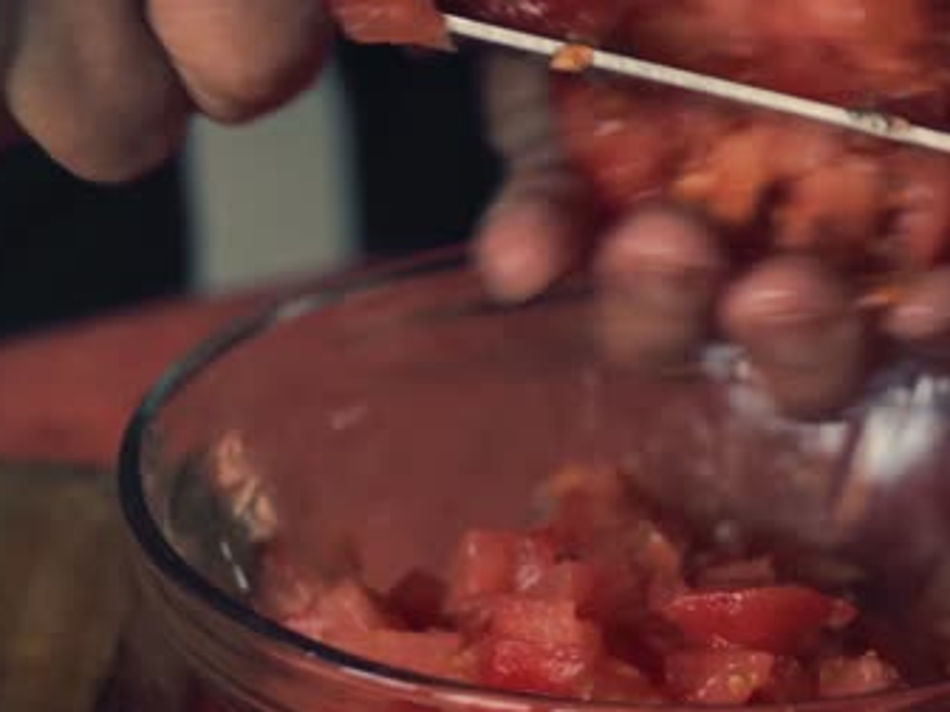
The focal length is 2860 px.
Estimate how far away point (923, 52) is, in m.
0.47
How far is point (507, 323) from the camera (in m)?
0.56
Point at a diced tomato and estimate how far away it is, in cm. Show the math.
Location: (759, 617)
Endpoints: (665, 617), (855, 614)
Apparent size = √((855 − 665)² + (617 − 614)²) = 190 px
Real size ≈ 3.0 cm
Distance = focal length × real size / apparent size = 2860 × 3.0 / 190 = 45.2 cm
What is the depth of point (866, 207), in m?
0.48
